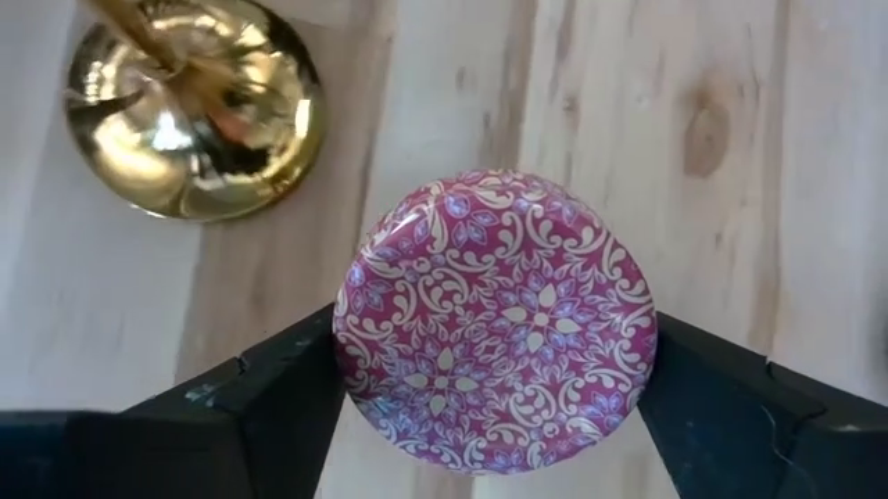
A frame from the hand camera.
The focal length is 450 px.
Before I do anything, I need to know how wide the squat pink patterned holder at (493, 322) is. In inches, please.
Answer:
2.3 in
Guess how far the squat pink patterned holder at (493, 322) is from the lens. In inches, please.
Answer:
3.3 in
